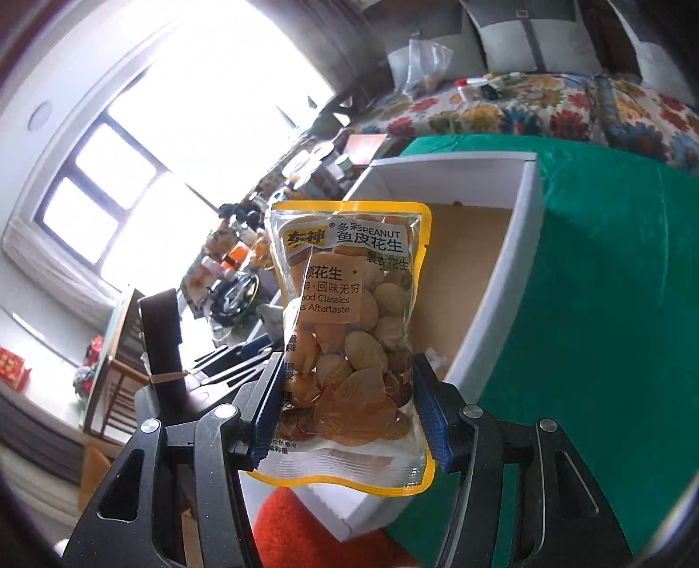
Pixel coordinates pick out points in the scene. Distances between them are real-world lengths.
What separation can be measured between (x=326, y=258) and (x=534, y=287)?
0.947ft

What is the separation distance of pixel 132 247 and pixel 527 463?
320.1 cm

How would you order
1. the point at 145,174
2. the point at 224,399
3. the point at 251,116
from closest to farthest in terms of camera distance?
the point at 224,399 → the point at 145,174 → the point at 251,116

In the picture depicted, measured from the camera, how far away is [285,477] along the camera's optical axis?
0.092 meters

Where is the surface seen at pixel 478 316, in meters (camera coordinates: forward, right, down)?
(0.216, 0.116, 0.024)

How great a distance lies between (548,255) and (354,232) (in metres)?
0.305

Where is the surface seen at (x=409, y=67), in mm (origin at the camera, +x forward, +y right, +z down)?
(990, 321, -1117)

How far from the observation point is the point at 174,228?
2458mm

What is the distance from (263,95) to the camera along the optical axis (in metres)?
2.365

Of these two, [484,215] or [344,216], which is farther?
[484,215]

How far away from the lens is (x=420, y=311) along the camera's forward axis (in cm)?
37.1

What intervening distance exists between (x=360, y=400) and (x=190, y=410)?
139mm

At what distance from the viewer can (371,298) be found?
0.111 metres

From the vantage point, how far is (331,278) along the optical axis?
11.2 cm

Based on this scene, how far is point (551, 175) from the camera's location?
0.324m

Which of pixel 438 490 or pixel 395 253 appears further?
pixel 438 490

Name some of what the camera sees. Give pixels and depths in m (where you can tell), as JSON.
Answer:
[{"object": "peanut packet", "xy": [350, 315], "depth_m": 0.108}, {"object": "green cloth", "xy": [611, 306]}]

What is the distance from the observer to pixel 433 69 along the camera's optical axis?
0.889 m
